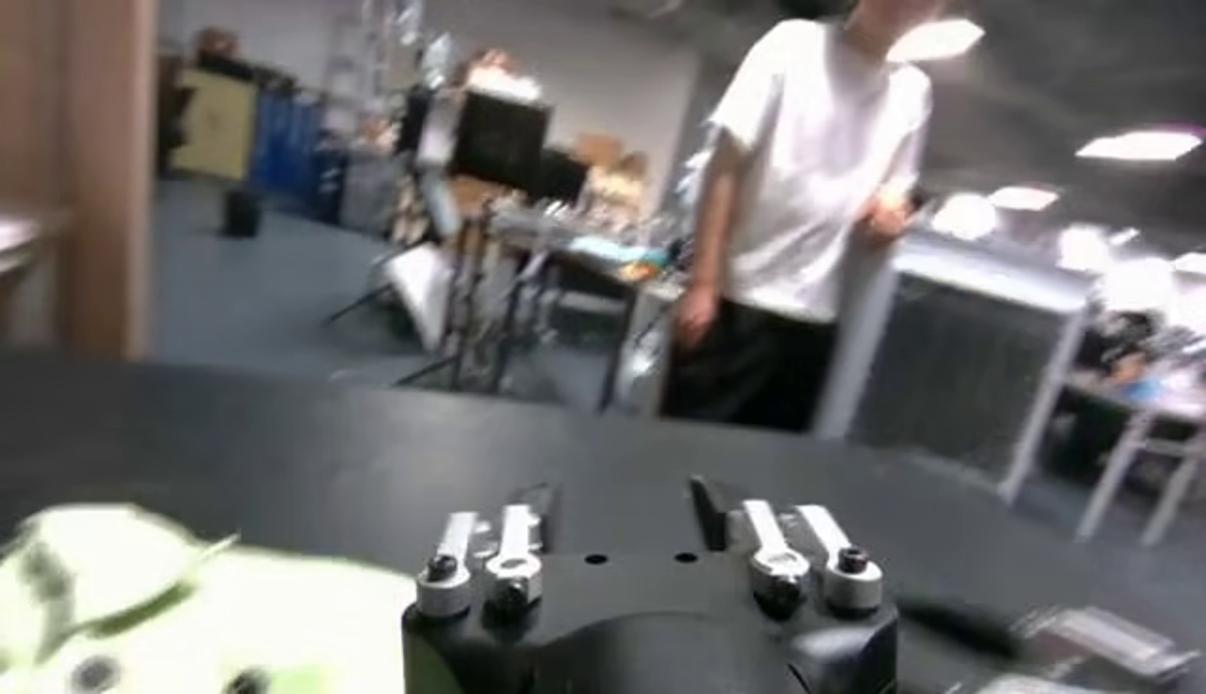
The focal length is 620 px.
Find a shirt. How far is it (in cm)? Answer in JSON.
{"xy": [822, 112], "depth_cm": 122.6}
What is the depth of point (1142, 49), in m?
4.960
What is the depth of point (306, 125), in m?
7.007
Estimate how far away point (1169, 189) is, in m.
6.014
